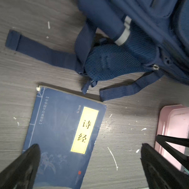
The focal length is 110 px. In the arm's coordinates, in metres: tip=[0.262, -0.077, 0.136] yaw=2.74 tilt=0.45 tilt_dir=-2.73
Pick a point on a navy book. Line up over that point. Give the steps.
Navy book: pixel (63, 138)
Where the gripper would land: (69, 112)
Offset right in the picture: about -0.013 m
Offset up in the picture: about -0.047 m
Picture right, in the arm's axes = (cos(yaw), sin(yaw)) = (cos(2.74), sin(2.74)) = (-0.920, 0.391)
Picture up, in the arm's axes = (-sin(yaw), cos(yaw)) = (-0.391, -0.920)
Move = offset right * picture right + offset up * picture up = -0.013 * (-0.920, 0.391) + (-0.047) * (-0.391, -0.920) = (0.030, 0.038) m
New position = tip + move = (0.262, -0.077) + (0.030, 0.038) = (0.292, -0.039) m
Length of the move = sqrt(0.030^2 + 0.038^2) = 0.048 m
Lined up to begin with (within 0.02 m)? 0.048 >= 0.02, so no
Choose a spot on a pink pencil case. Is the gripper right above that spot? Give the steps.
Pink pencil case: pixel (173, 127)
Where the gripper would land: (69, 112)
Offset right in the picture: about 0.253 m
Offset up in the picture: about -0.060 m
Picture right, in the arm's axes = (cos(yaw), sin(yaw)) = (cos(2.74), sin(2.74)) = (-0.920, 0.391)
Picture up, in the arm's axes = (-sin(yaw), cos(yaw)) = (-0.391, -0.920)
Move = offset right * picture right + offset up * picture up = 0.253 * (-0.920, 0.391) + (-0.060) * (-0.391, -0.920) = (-0.209, 0.154) m
New position = tip + move = (0.262, -0.077) + (-0.209, 0.154) = (0.053, 0.077) m
Length of the move = sqrt((-0.209)^2 + 0.154^2) = 0.260 m
Lined up (within 0.02 m)? 0.260 >= 0.02, so no
